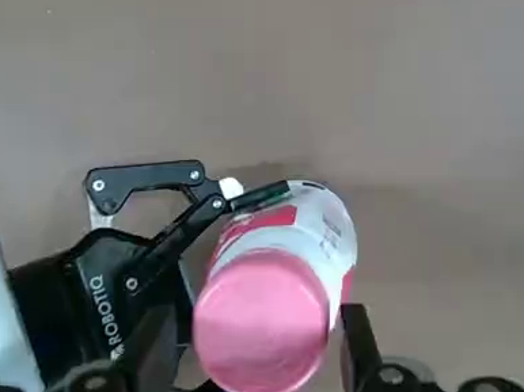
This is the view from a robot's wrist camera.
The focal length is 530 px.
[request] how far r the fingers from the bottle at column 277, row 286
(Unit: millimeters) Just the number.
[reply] 18
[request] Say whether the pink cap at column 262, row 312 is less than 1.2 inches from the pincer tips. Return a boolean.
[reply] true
